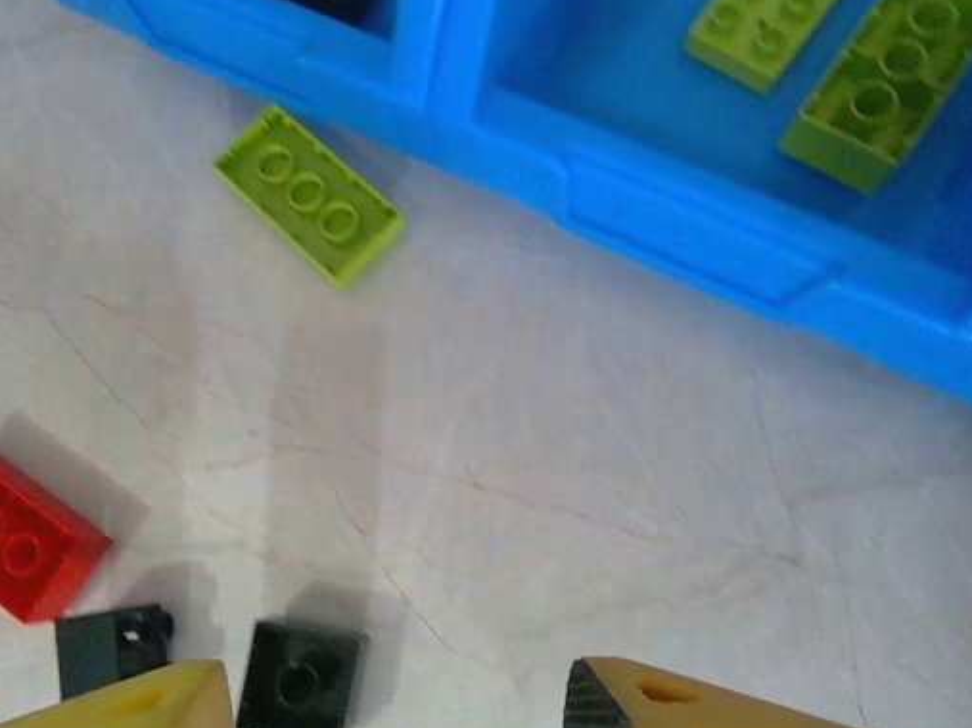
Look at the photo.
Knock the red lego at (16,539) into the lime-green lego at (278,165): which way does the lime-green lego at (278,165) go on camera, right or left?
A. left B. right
B.
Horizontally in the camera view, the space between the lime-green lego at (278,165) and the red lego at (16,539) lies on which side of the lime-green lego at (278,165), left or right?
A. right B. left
B.
